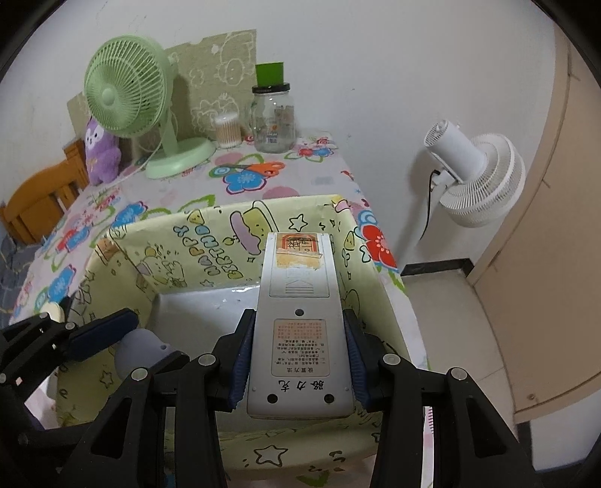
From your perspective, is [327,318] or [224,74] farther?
[224,74]

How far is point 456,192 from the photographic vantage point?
0.47 metres

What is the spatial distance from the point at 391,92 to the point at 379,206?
0.38m

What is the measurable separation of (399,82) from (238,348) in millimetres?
649

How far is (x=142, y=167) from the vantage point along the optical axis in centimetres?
45.1

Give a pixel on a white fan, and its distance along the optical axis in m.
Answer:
(477,176), 0.409 m

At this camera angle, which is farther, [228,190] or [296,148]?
[296,148]

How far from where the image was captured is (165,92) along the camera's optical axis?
258mm

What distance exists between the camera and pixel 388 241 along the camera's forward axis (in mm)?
857

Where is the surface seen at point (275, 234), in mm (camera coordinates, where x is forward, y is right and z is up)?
(157, -16, 15)

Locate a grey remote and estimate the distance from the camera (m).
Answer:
(299,312), 0.113 m

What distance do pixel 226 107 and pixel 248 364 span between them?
0.57 metres

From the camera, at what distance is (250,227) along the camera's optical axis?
16.3cm

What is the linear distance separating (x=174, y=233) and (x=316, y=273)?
108mm

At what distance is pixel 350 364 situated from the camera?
90mm

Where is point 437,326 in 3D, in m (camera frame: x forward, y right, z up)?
(0.924, 0.660, -0.330)

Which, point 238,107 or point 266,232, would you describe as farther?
point 238,107

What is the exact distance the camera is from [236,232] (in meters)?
0.16

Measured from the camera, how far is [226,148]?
46.4 centimetres
